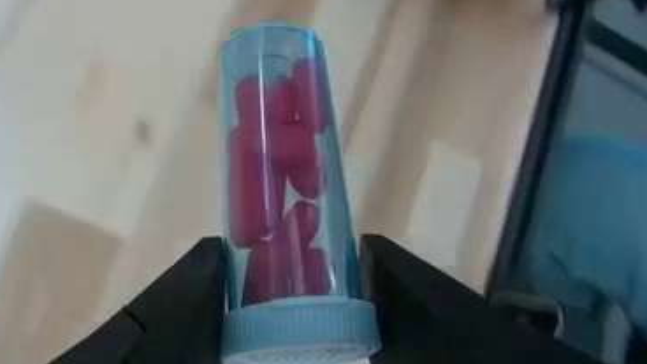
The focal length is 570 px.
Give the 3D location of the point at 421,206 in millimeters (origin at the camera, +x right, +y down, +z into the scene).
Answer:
(49, 13, 311)

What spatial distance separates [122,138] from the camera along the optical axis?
254mm

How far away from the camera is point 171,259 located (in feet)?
0.841

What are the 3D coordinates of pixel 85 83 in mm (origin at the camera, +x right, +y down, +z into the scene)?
(-110, -46, 250)

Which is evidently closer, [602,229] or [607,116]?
[602,229]

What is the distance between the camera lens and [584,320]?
0.273 meters

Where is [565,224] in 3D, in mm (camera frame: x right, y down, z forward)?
(234, 41, 603)

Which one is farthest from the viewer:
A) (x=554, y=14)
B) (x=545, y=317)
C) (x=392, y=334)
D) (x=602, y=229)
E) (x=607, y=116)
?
(x=607, y=116)

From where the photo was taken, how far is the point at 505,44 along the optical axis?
1.136 ft

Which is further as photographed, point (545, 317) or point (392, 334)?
point (545, 317)

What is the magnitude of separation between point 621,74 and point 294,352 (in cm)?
165.1

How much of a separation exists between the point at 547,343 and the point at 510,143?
0.925ft

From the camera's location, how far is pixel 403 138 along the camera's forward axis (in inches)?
12.27

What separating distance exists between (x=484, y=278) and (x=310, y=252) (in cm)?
24.8

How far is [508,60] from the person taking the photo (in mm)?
345

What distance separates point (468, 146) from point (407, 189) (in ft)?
0.151

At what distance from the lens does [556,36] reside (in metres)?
0.360

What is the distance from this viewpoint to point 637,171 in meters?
0.618

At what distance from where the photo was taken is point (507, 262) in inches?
12.87

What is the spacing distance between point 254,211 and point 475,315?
0.123 feet

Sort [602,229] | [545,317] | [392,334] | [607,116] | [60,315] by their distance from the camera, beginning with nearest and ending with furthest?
[392,334] → [60,315] → [545,317] → [602,229] → [607,116]

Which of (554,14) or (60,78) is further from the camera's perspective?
(554,14)

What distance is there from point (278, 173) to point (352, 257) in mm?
19
